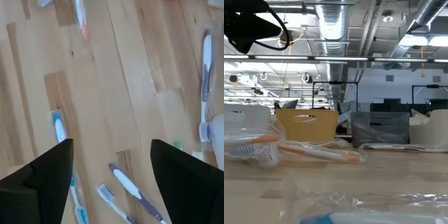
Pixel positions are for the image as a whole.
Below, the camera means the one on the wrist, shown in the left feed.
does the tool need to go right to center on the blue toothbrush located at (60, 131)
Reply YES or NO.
NO
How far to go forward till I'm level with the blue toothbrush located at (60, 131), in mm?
199
